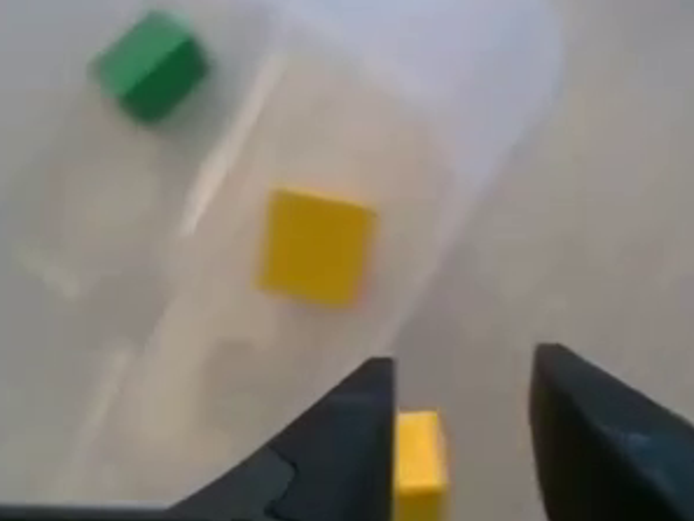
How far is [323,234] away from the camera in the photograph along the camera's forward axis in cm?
22.9

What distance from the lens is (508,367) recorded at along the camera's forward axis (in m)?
0.24

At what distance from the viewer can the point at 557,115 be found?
0.813 feet

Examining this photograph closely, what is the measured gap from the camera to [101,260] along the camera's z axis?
9.58 inches

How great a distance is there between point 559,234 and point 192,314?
0.397 feet

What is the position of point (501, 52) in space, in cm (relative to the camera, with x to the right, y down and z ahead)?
(5.1, -6.9, 25.0)

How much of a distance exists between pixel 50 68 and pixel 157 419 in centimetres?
11.9

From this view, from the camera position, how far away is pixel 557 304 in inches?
9.55

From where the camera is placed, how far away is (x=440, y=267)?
244 millimetres

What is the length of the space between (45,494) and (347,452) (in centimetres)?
19.9

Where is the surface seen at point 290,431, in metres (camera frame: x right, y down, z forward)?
(-0.006, 0.017, 0.076)

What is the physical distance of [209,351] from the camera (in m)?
0.24

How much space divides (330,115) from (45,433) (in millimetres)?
135

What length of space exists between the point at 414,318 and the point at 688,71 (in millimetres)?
124

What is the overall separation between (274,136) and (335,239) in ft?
0.14

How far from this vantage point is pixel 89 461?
0.24m

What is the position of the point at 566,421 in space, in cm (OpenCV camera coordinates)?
(2.5, 1.9, 8.6)

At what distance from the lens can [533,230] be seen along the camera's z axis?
0.24 meters
